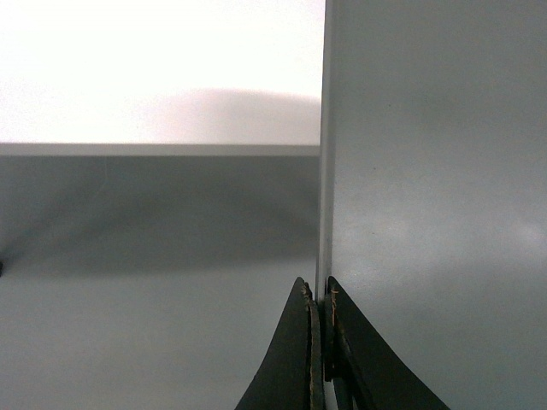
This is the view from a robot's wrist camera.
The tray at (427, 189) — depth? Reply in plain English.
Answer: Roughly 4.6 inches.
Camera-to-point (136, 53) range? Reply in plain English.
Answer: The camera is 12.4 inches from point (136, 53).
What distance separates the tray at (427, 189) from point (463, 317)? Reply in plain English.
Answer: About 1.8 inches apart.
Give me the direct distance from point (26, 49) to point (136, 53). Reply in plain English.
Answer: Just about 3.6 inches.
How far is point (26, 49) from me, looking through this camera? Reply in plain English.
Answer: Its depth is about 11.7 inches.
Distance of point (486, 340) from the lens? Reply in plain English.
Answer: That's 4.5 inches.
